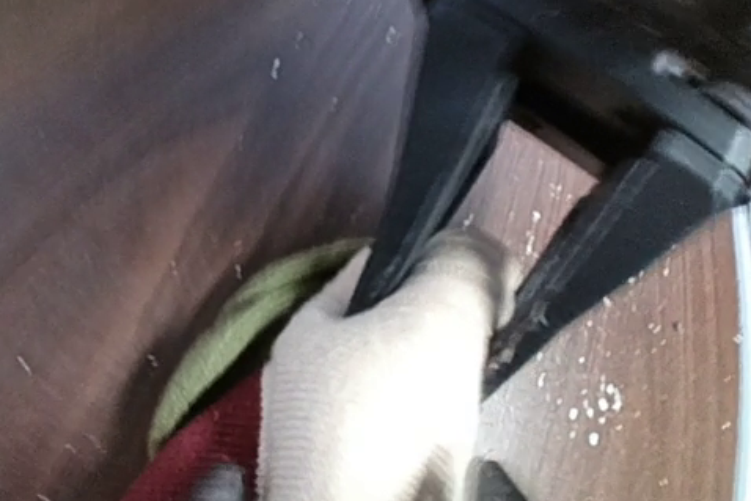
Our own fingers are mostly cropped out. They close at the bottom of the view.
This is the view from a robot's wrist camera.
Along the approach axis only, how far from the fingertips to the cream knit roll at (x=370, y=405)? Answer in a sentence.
Moving straight along its axis, the tool tip reaches the level of the cream knit roll at (x=370, y=405) after 0.8 cm.
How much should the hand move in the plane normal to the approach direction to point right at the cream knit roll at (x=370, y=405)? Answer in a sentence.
Relative to where the gripper currently aims, the cream knit roll at (x=370, y=405) lies 0.2 cm right and 1.5 cm up.
